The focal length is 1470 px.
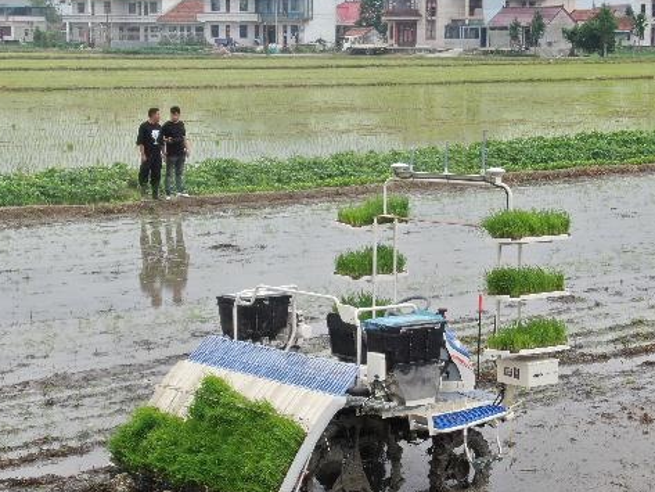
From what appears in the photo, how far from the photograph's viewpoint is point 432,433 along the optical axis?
409 inches

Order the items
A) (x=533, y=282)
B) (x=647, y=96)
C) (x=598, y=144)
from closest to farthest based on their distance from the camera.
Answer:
1. (x=533, y=282)
2. (x=598, y=144)
3. (x=647, y=96)

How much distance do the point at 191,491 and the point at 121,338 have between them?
5.75 metres

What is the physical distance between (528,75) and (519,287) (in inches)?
2319

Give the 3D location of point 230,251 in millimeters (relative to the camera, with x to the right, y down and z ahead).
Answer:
(-1393, 80, 21135)

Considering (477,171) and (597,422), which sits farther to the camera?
(477,171)

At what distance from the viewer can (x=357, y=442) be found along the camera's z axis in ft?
33.7

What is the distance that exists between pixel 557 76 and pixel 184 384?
59.0 metres

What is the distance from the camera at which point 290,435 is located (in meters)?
9.49

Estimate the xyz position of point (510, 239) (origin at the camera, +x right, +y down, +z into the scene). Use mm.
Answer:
(1342, -50, 10866)

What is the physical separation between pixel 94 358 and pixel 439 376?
5175 mm

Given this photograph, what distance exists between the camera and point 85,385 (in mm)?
13527

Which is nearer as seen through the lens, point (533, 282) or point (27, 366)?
point (533, 282)

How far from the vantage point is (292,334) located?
11.4 m

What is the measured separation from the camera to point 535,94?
56.1 metres

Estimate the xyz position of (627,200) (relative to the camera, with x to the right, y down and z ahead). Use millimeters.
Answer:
(5597, -847, 27664)

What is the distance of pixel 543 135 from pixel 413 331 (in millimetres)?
30010

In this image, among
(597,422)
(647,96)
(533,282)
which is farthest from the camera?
(647,96)

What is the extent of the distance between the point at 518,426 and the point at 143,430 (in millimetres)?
3852

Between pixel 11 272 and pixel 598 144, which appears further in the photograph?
pixel 598 144

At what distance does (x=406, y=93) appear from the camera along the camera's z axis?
5561 cm

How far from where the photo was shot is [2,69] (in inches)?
2566

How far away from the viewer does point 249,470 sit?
9536 mm
